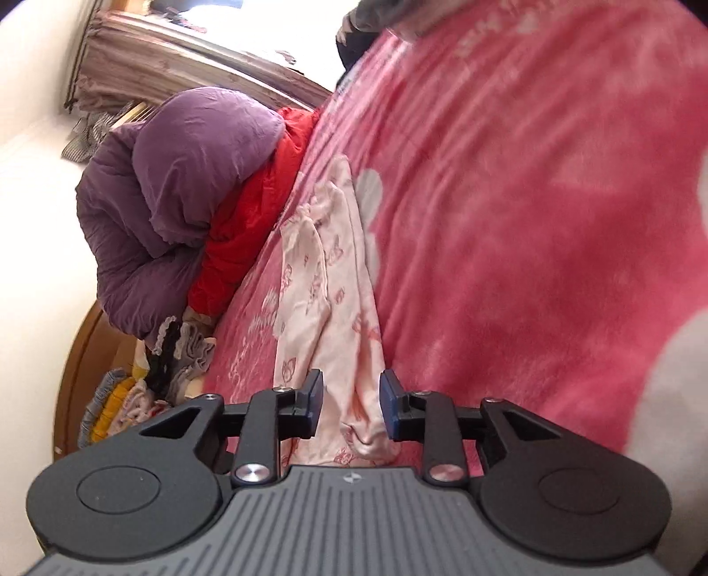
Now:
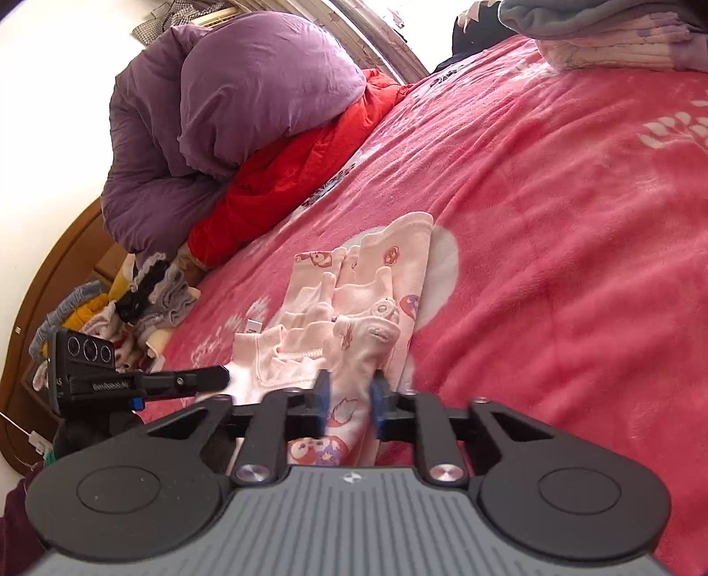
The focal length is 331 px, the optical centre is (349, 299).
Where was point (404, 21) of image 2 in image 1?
[294, 57]
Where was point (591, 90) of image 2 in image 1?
[430, 44]
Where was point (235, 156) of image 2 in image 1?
[204, 216]
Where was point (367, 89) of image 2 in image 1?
[287, 124]
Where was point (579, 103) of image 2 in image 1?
[422, 56]
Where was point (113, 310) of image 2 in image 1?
[145, 384]
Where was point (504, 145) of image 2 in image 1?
[386, 106]
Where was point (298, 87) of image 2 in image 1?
[233, 141]
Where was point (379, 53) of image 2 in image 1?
[284, 94]
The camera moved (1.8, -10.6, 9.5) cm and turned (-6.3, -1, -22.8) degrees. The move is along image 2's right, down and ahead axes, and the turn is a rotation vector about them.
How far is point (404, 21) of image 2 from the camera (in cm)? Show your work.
Same point in image 1: (294, 57)
Lens distortion: too large to triangulate
Depth by eye ≈ 225.7 cm
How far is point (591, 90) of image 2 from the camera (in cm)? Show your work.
Same point in image 1: (430, 44)
Lens distortion: too large to triangulate
Depth by eye ≈ 18.9 cm
